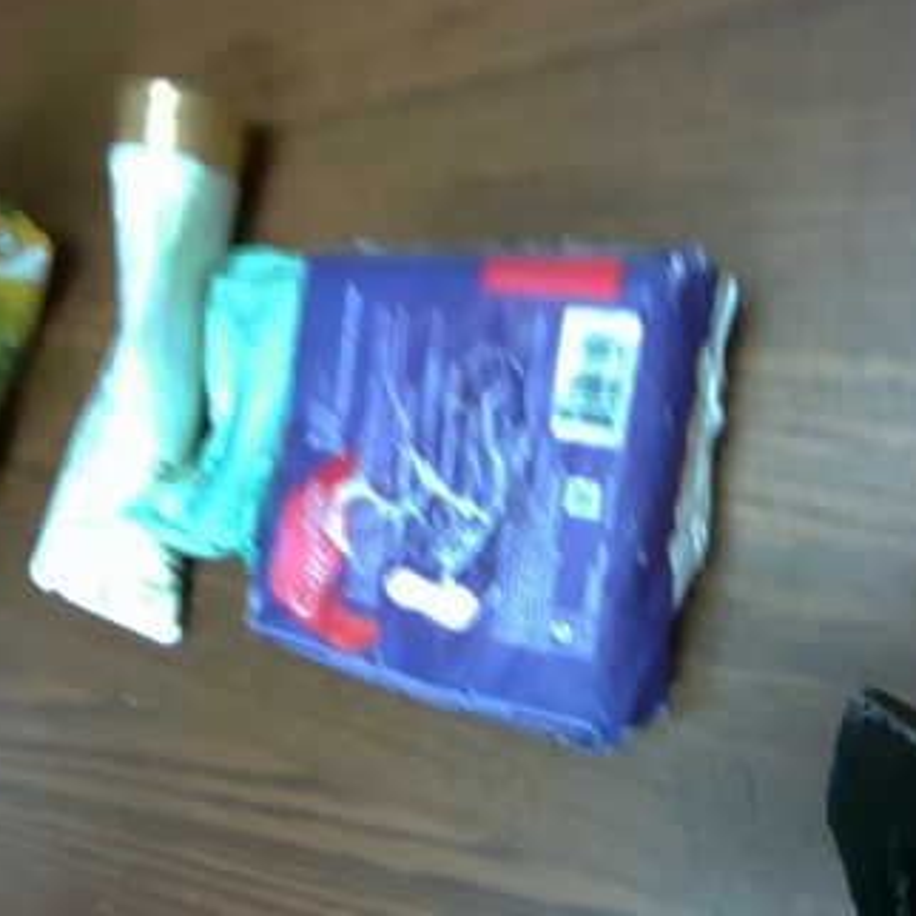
**Question:** If I add a logo on one half, which half keeps it off the white tube, right or left?
**Answer:** Right

**Question:** Assuming they are the same real size, which would fill more of this camera's frame, the purple pack or the white tube?
**Answer:** The purple pack

**Question:** Compared with panning right, does panning the camera left carry less or more chance of the white tube blocking the middle of the view?
**Answer:** More

